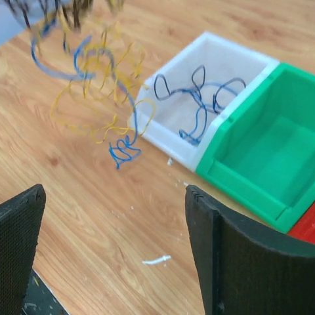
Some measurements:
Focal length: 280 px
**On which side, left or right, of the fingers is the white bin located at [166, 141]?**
Right

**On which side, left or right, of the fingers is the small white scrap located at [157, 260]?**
Right

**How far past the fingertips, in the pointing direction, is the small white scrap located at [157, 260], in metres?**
0.039 metres

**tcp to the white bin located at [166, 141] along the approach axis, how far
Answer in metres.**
0.176 metres

